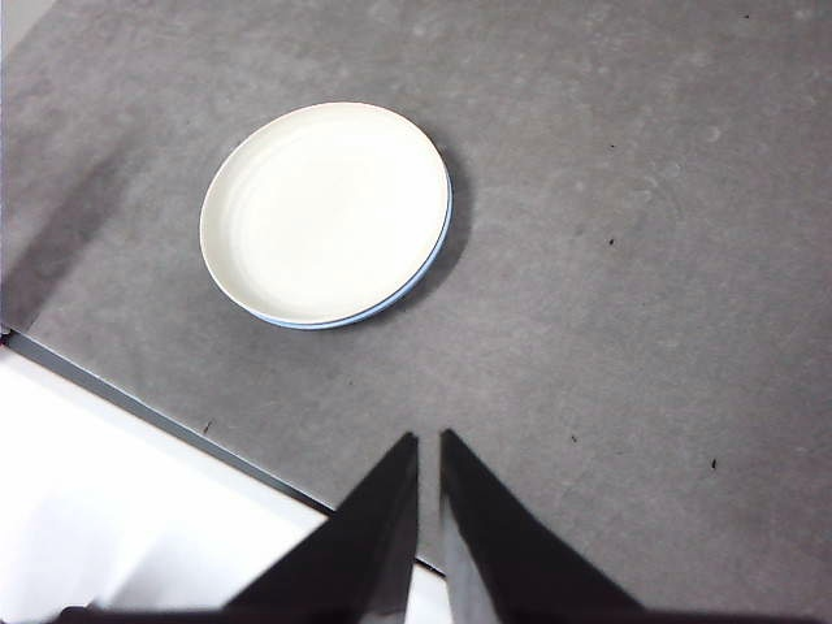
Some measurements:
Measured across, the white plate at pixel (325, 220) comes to 201 mm.
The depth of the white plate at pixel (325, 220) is 489 mm.
